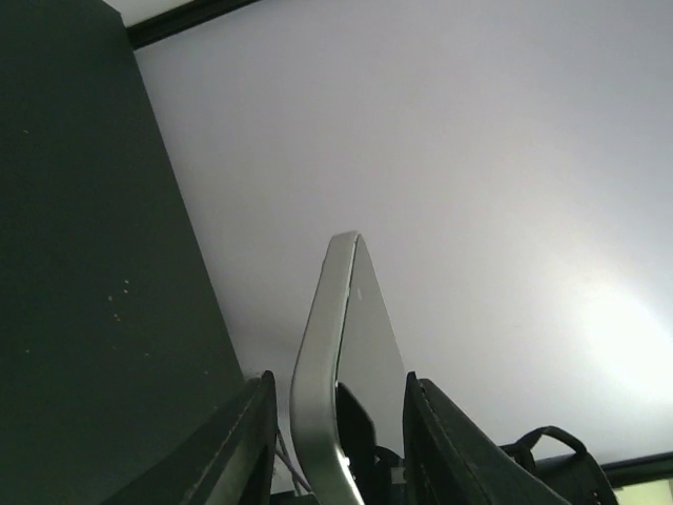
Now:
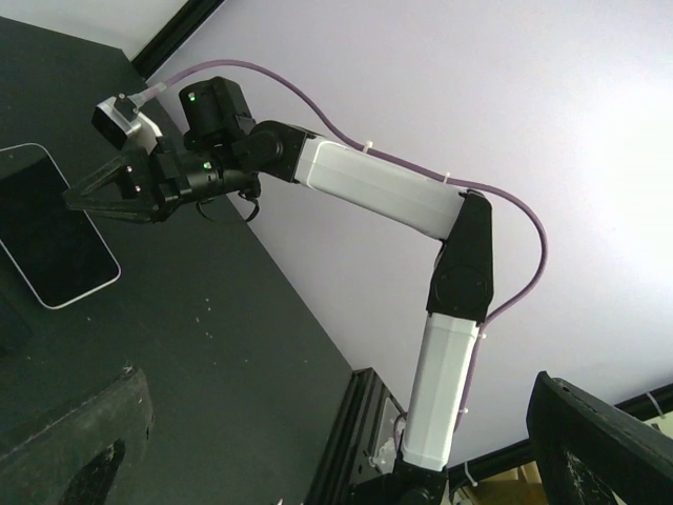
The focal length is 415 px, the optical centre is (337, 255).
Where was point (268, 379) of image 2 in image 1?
[163, 379]
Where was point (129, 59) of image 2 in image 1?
[125, 24]
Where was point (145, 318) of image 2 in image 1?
[56, 279]
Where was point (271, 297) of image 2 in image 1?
[191, 298]
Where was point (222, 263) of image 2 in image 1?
[153, 250]
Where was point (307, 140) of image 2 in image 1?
moved
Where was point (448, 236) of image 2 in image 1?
moved
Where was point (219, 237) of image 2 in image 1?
[158, 223]
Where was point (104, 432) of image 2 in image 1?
on the gripper
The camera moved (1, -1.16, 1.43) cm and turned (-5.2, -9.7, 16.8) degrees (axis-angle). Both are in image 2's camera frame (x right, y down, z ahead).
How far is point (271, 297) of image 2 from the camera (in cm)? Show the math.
In image 1: (191, 298)
Lens distortion: small
Without the rotation = (191, 298) rotated by (5.2, 9.7, -16.8) degrees = (278, 288)
Disparity in y = 288 - 297 = -9 px, too small to triangulate
Depth: about 68.0 cm
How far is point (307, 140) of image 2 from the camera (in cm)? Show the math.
In image 1: it moved, so can't triangulate
Depth: about 43.6 cm
